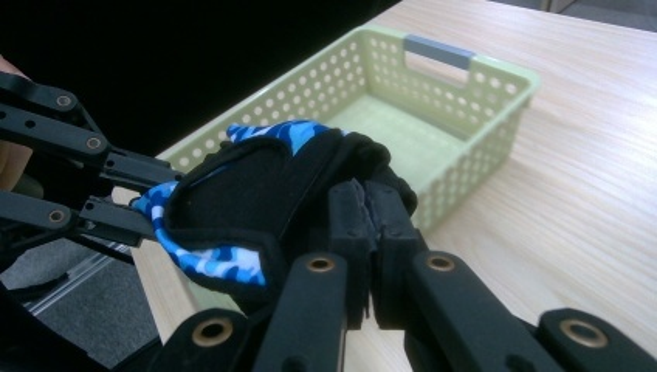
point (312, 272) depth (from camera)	0.06 m.
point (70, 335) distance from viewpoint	1.08 m.
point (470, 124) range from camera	0.34 m.
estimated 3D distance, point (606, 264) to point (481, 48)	0.30 m.
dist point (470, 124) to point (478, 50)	0.16 m.
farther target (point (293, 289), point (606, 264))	Point (606, 264).
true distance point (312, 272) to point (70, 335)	1.39 m.
